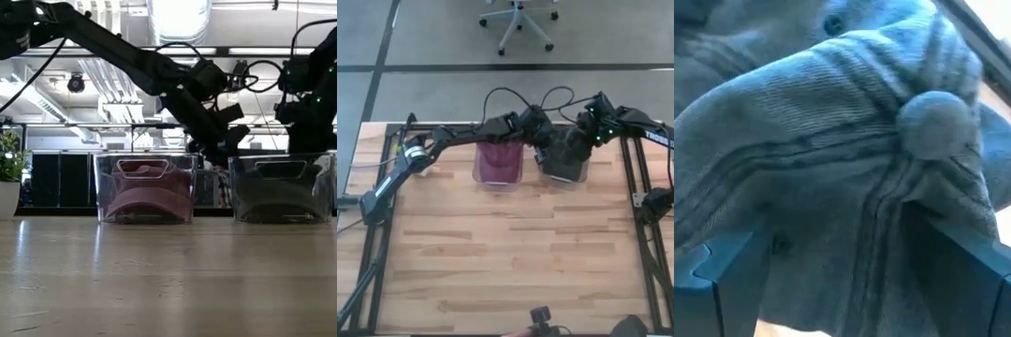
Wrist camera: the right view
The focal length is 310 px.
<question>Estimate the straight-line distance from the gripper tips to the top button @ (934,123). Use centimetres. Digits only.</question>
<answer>4.8</answer>
